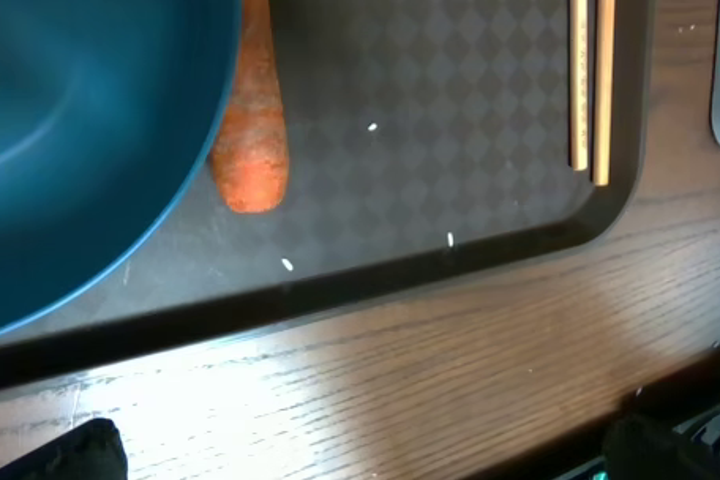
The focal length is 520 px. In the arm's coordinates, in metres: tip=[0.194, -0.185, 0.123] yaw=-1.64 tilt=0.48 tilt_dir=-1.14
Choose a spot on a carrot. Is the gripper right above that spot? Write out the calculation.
Carrot: pixel (251, 144)
Where the gripper would land: (227, 278)
Error right in the picture ≈ 0.005 m
Error up in the picture ≈ 0.053 m
Picture right, in the arm's axes = (cos(yaw), sin(yaw)) = (cos(-1.64), sin(-1.64)) = (-0.069, -0.998)
Picture up, in the arm's axes = (-sin(yaw), cos(yaw)) = (0.998, -0.069)
Move = error right * picture right + error up * picture up = 0.005 * (-0.069, -0.998) + 0.053 * (0.998, -0.069) = (0.053, -0.009) m
Target = tip + move = (0.194, -0.185) + (0.053, -0.009) = (0.247, -0.194) m
Length of the move = sqrt(0.053^2 + (-0.009)^2) = 0.054 m
Lined up (within 0.02 m)? 0.054 >= 0.02, so no
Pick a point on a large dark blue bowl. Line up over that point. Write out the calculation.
Large dark blue bowl: pixel (40, 82)
Where the gripper would land: (227, 278)
Error right in the picture ≈ -0.058 m
Error up in the picture ≈ 0.073 m
Picture right, in the arm's axes = (cos(yaw), sin(yaw)) = (cos(-1.64), sin(-1.64)) = (-0.069, -0.998)
Picture up, in the arm's axes = (-sin(yaw), cos(yaw)) = (0.998, -0.069)
Move = error right * picture right + error up * picture up = -0.058 * (-0.069, -0.998) + 0.073 * (0.998, -0.069) = (0.077, 0.053) m
Target = tip + move = (0.194, -0.185) + (0.077, 0.053) = (0.271, -0.132) m
Length of the move = sqrt(0.077^2 + 0.053^2) = 0.093 m
Already lined up (within 0.02 m)? 0.093 >= 0.02, so no
